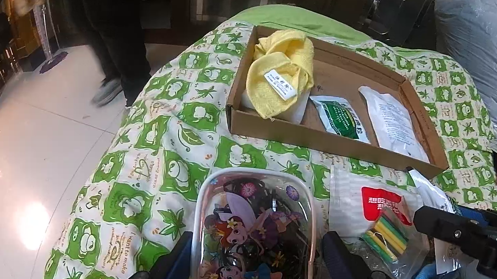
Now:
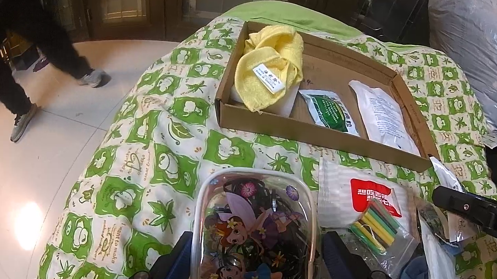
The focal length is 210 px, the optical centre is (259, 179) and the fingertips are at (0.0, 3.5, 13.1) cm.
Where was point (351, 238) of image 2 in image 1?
[362, 246]
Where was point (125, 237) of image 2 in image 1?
[135, 247]
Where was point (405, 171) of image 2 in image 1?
[414, 178]
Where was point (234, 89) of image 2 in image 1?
[245, 95]
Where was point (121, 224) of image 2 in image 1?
[131, 233]
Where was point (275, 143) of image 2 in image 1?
[286, 151]
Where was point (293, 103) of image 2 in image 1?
[304, 109]
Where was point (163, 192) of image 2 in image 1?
[173, 201]
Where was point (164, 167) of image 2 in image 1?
[174, 174]
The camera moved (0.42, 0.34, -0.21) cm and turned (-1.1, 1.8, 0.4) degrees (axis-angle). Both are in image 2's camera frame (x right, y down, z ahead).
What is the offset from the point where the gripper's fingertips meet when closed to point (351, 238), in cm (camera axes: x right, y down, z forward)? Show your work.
In image 1: (362, 246)
Lens distortion: too large to triangulate
Depth by eye ≈ 16.6 cm
Right of the camera ≈ 8.1 cm
Down from the camera ≈ 5.2 cm
From the fingertips = (right, down, depth) − fingertips = (8.1, 5.2, 16.6) − (0.0, 3.5, 13.1) = (8.1, 1.7, 3.5) cm
Would the fingertips close on that exact spot? no
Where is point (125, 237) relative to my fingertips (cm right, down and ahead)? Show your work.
In image 1: (135, 247)
Lens distortion: too large to triangulate
Depth by eye ≈ 11.6 cm
Right of the camera ≈ -9.0 cm
Down from the camera ≈ 3.9 cm
From the fingertips = (right, down, depth) − fingertips = (-9.0, 3.9, 11.6) − (0.0, 3.5, 13.1) = (-9.0, 0.4, -1.5) cm
Would the fingertips close on that exact spot? no
